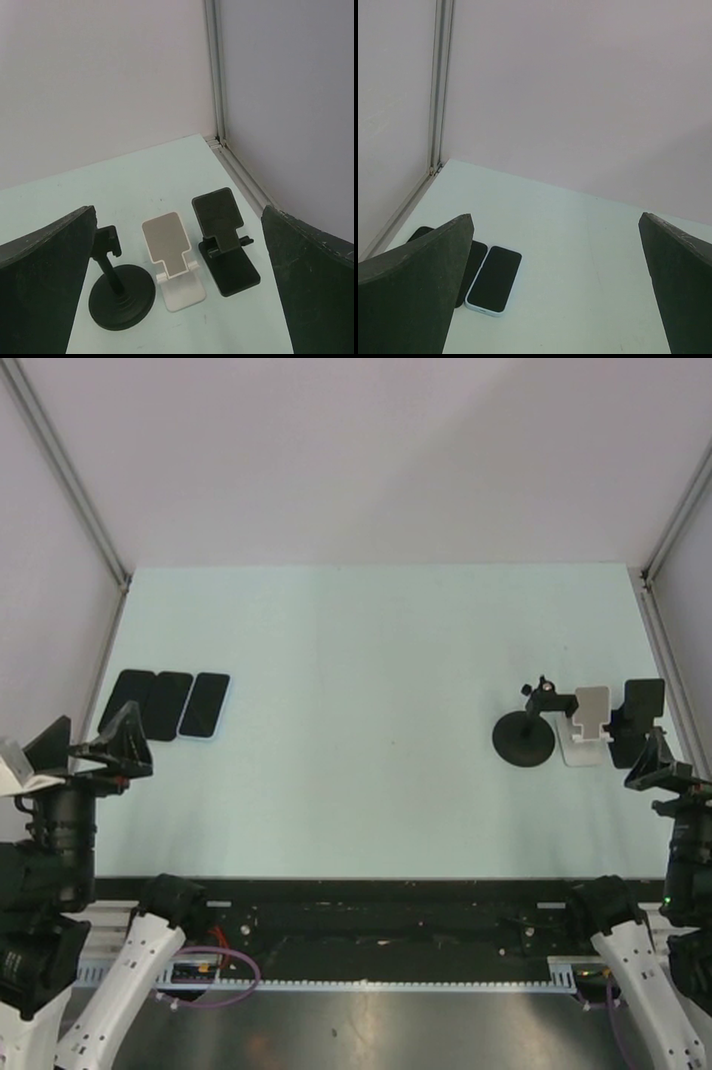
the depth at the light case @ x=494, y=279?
About 56.2 centimeters.
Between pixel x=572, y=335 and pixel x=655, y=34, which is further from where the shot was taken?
Pixel x=655, y=34.
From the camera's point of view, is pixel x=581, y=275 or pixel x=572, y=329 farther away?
Pixel x=581, y=275.
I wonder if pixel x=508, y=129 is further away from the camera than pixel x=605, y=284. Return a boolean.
True
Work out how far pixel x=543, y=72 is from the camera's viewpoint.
About 70.6 centimeters.
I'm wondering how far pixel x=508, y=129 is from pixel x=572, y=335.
About 52.4 centimeters.
